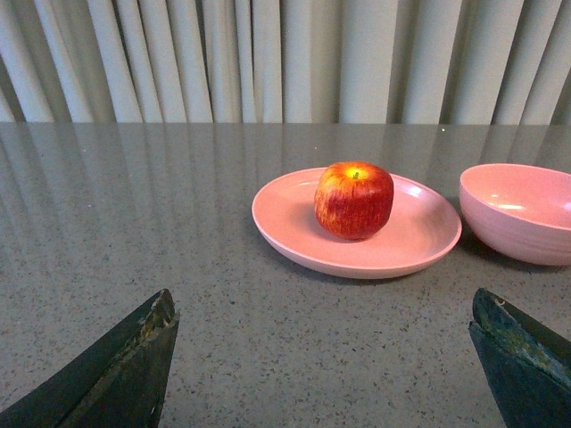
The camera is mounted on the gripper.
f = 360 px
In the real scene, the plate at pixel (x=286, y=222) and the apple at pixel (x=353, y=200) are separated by 3 in, point to point.
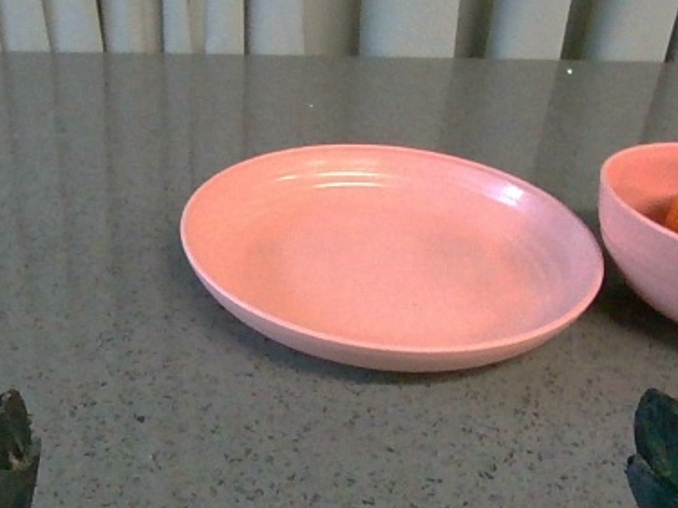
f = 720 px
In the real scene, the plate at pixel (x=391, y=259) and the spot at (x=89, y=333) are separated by 6 in, point to point.
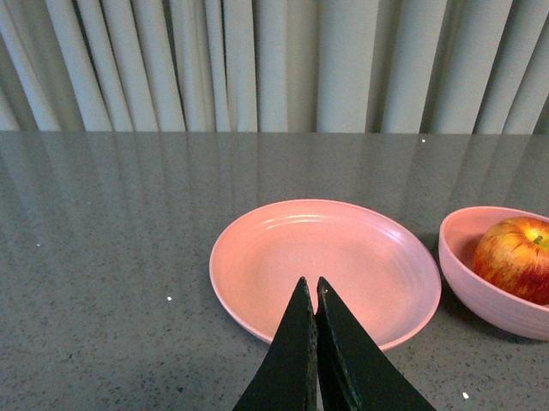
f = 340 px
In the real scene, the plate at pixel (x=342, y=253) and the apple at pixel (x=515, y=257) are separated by 6 in, point to point.
